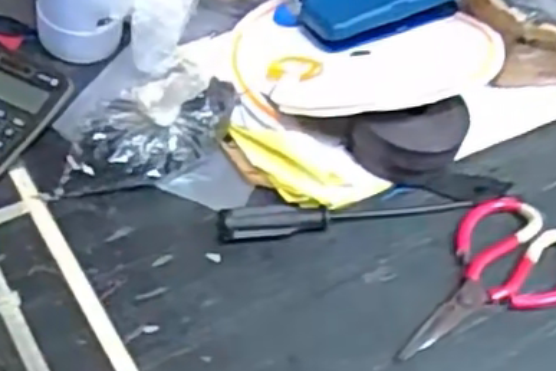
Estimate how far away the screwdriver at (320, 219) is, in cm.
67.6
